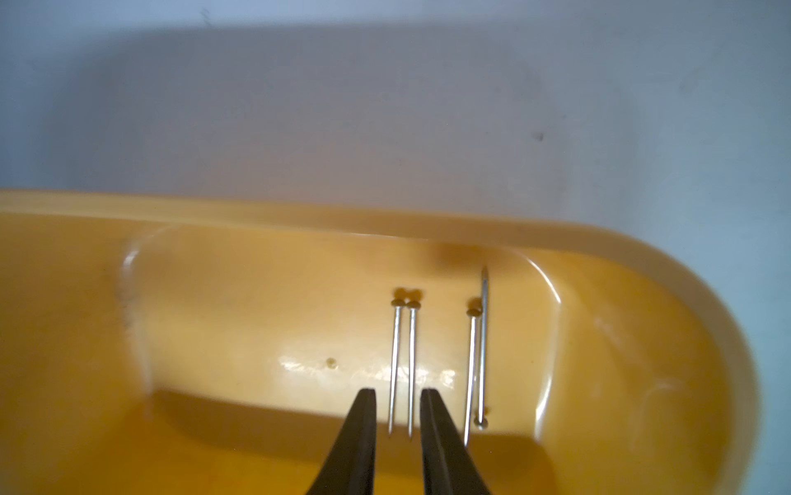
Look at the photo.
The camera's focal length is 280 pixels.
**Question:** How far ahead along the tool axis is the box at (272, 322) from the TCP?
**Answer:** approximately 4.7 centimeters

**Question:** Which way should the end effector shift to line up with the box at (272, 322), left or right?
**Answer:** left

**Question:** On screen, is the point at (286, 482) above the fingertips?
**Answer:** no

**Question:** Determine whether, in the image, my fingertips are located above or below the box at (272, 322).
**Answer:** below

